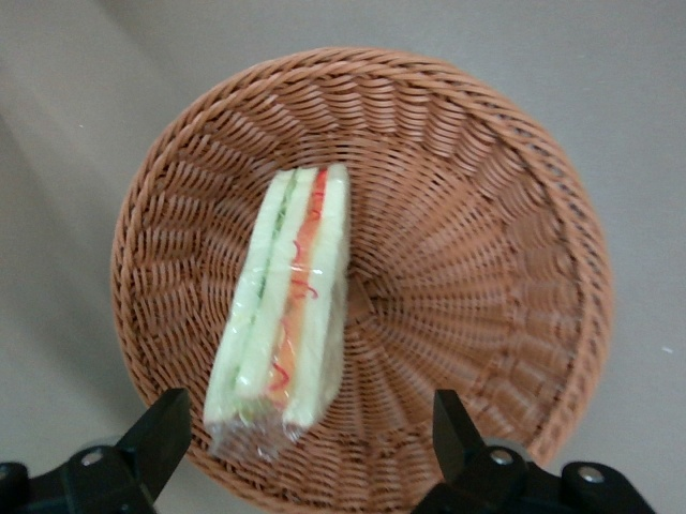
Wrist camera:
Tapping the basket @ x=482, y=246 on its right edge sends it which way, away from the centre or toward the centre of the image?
Toward the centre

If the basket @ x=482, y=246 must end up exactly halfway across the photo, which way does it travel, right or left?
Left

